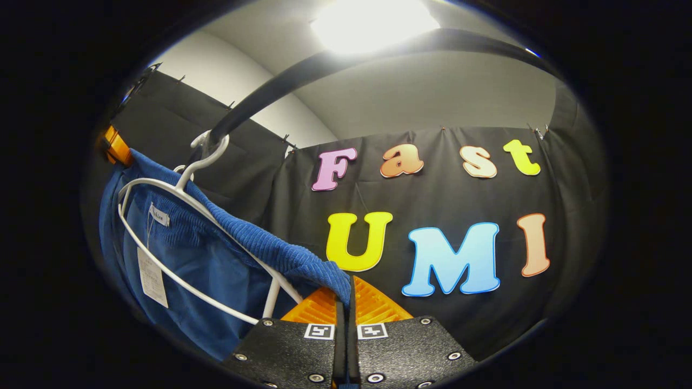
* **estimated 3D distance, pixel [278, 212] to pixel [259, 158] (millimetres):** 633
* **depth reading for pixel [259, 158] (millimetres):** 1303
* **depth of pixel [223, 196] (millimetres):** 1047
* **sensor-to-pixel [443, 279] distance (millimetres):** 446
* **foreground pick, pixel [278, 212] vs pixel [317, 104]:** pixel [278, 212]
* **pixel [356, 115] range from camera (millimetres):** 2357
